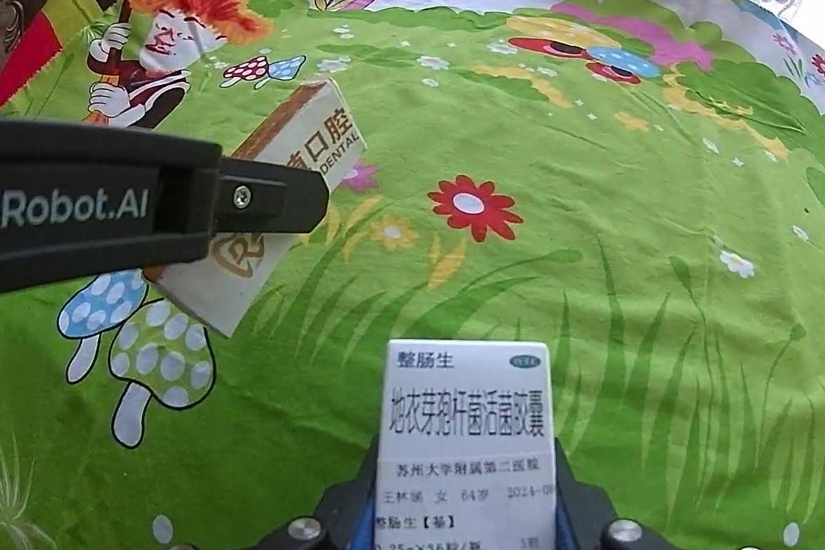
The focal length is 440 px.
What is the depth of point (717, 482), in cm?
13.2
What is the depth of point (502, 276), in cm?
16.4
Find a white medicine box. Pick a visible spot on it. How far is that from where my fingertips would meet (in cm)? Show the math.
Where the fingertips would meet: pixel (471, 453), depth ~ 12.9 cm
White medicine box: pixel (465, 481), depth ~ 9.2 cm
Ahead = object depth - fingertip depth = 9.2 - 12.9 = -3.7 cm
Right of the fingertips ~ -0.2 cm
Down from the fingertips ~ -0.4 cm
Total distance = sqrt(ahead**2 + right**2 + down**2) = sqrt((-3.7)**2 + (-0.2)**2 + (-0.4)**2) = 3.7 cm
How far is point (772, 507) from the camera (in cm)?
12.8
